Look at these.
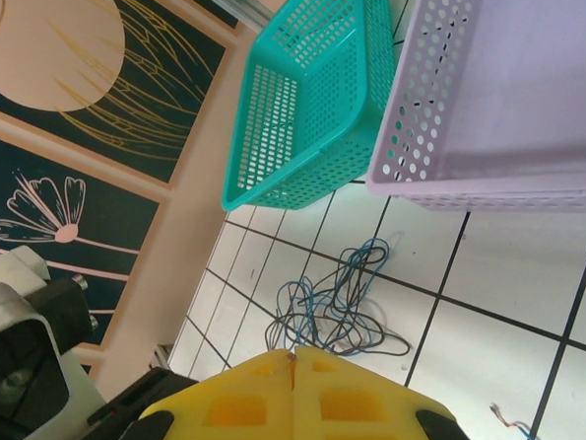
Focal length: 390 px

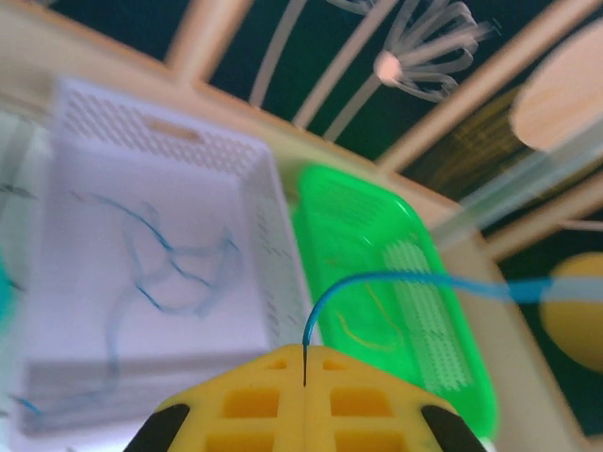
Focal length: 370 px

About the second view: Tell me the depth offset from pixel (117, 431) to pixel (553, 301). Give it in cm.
31.5

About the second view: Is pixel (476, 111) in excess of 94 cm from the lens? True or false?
False

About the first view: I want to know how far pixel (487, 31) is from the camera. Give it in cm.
40.1

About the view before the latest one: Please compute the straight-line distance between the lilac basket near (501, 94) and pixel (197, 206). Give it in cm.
61.1

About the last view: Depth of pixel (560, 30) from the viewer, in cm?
46.3

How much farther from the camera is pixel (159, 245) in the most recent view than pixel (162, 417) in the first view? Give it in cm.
36.1

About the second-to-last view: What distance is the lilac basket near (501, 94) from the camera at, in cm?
36.2

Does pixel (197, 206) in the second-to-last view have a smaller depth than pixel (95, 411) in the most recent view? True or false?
False

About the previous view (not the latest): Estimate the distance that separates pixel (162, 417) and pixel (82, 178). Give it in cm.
74.8

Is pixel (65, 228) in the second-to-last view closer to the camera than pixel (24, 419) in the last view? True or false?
False

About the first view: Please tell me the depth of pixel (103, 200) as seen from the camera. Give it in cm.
72.7

